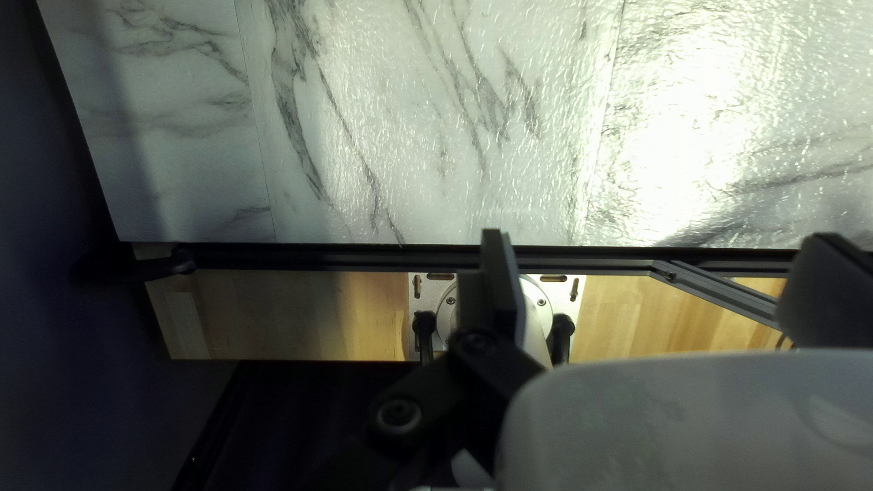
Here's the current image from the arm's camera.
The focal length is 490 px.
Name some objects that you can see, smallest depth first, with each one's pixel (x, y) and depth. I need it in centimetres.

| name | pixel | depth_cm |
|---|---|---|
| black clamp | [116, 263] | 47.8 |
| black metal rail | [632, 261] | 49.3 |
| black clamp | [423, 323] | 53.9 |
| light wooden board | [619, 317] | 54.9 |
| light wooden board | [209, 314] | 55.0 |

